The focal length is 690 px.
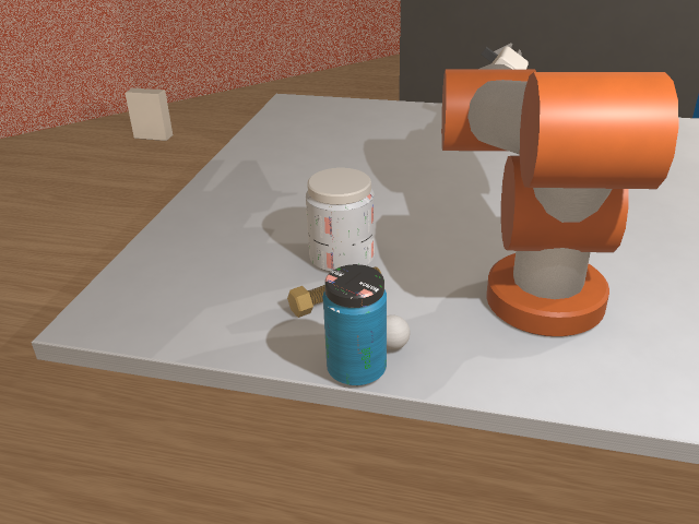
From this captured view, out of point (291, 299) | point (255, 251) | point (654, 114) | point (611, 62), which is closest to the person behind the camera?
point (654, 114)

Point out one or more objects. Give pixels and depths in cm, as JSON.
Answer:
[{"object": "jar", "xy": [355, 324], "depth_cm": 69.3}, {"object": "ball", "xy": [397, 332], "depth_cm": 76.9}]

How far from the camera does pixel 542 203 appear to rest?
28.93 inches

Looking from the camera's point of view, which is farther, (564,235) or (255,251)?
(255,251)

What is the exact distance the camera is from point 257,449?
1.575 m

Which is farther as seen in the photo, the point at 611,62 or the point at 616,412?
the point at 611,62

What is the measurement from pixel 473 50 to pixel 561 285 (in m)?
1.495

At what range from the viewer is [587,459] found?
1.527m

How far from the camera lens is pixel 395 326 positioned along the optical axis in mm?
771

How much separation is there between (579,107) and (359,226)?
0.354 m

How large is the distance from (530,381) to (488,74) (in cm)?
40.5

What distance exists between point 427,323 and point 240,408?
966 mm

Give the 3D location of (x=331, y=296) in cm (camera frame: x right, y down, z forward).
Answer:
(-1.8, 3.4, 69.1)

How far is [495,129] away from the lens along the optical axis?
0.803 m

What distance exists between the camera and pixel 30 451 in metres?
1.586

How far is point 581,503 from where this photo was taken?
1429 millimetres

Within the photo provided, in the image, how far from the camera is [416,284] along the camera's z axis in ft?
2.965

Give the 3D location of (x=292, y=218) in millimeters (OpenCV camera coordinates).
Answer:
(-88, -66, 1061)
